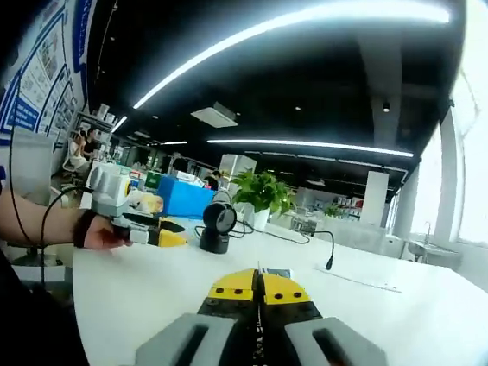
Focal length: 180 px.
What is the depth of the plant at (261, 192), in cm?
94.6
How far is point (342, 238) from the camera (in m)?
1.081
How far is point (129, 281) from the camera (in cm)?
18.1
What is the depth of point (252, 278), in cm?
9.5
